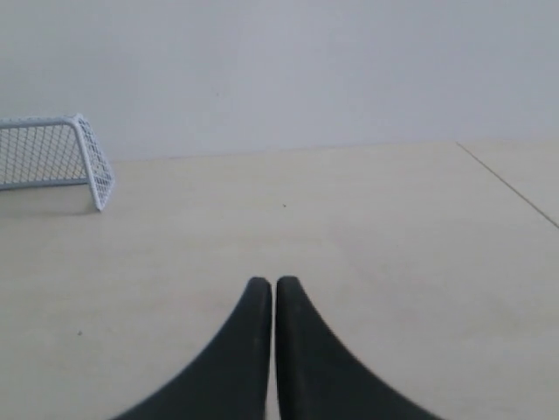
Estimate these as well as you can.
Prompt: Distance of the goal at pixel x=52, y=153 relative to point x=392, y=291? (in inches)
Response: about 20 inches

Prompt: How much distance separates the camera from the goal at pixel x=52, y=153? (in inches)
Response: about 25 inches

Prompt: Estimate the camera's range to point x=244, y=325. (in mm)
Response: about 88 millimetres

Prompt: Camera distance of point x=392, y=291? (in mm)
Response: about 408 millimetres

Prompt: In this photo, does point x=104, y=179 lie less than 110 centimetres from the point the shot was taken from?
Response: yes

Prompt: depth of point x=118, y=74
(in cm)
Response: about 61 centimetres

